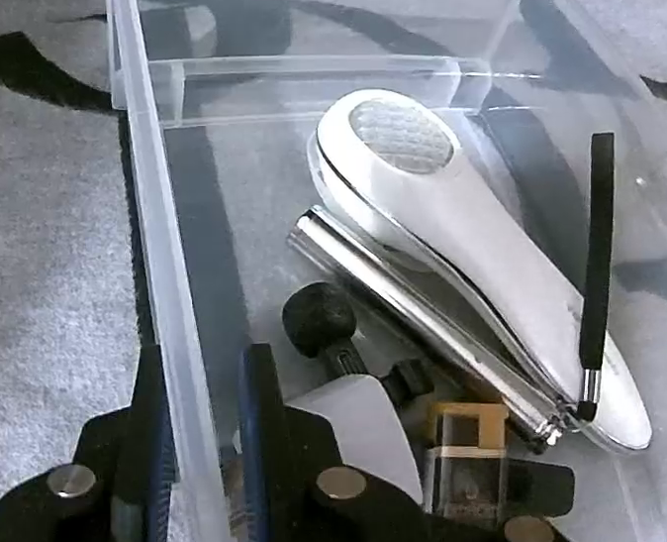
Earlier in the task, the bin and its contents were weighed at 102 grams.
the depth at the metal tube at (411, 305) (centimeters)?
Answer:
18.9
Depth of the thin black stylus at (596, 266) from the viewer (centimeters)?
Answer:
18.2
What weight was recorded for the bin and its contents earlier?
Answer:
102 grams
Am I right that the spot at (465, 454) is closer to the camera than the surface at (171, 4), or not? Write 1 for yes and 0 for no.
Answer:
1
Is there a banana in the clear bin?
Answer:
No, there is no banana in the bin.
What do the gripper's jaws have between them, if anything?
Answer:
The side wall of the clear plastic bin is between the jaws.
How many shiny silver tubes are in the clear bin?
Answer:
One
